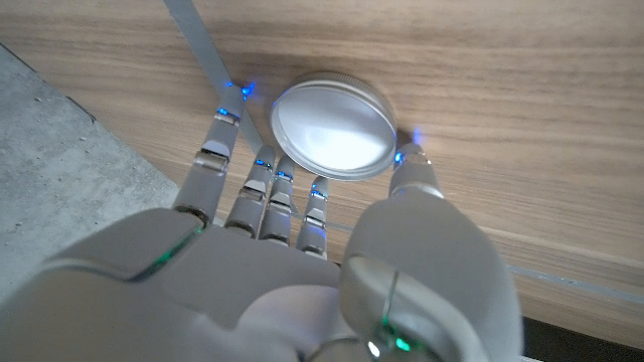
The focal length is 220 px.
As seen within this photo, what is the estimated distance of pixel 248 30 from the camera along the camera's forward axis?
11.0cm

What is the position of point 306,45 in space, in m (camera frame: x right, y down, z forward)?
(-0.005, -0.062, 0.106)

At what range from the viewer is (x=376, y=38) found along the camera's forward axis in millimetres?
95

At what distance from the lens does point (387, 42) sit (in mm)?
95

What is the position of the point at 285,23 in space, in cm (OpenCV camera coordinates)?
(-1.5, -6.8, 10.1)

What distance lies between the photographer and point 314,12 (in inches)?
3.70

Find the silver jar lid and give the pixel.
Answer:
[334,127]

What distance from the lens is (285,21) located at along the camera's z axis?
101 millimetres

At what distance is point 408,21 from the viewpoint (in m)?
0.086

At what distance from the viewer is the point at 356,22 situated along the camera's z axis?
0.092 metres

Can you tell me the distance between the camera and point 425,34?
0.088m
